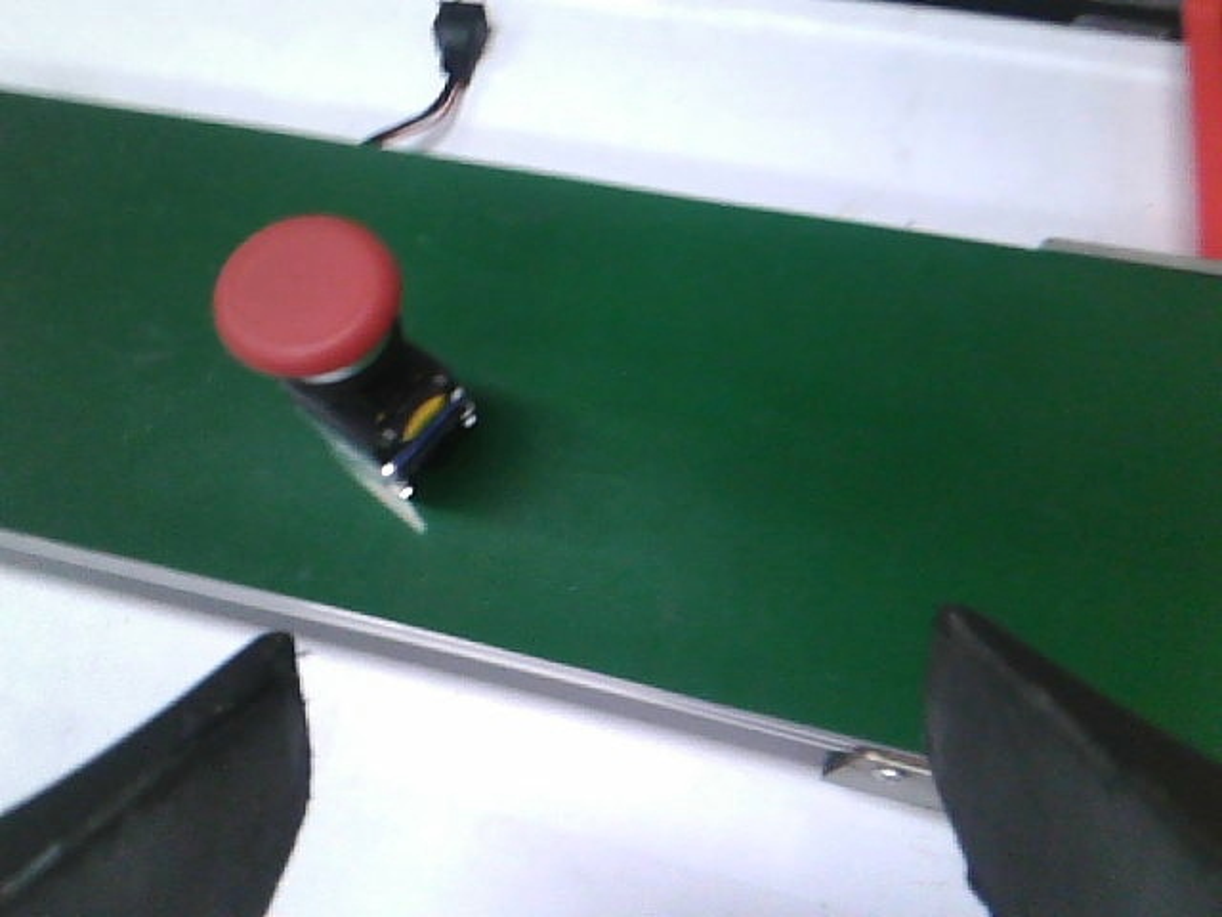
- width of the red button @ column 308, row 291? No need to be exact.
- approximately 4 cm
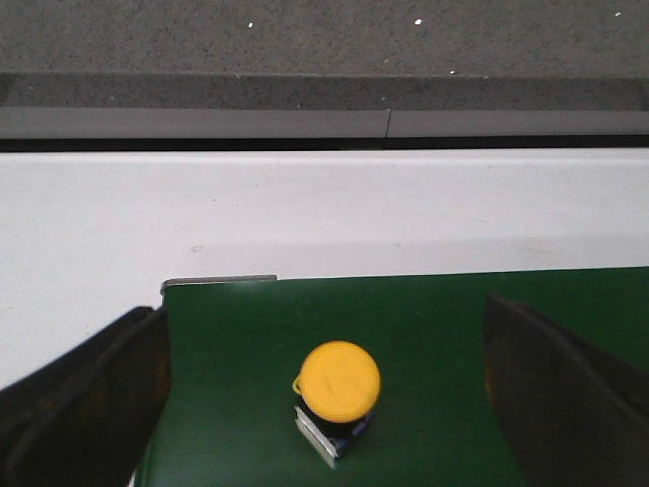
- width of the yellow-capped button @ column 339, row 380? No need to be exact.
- approximately 4 cm
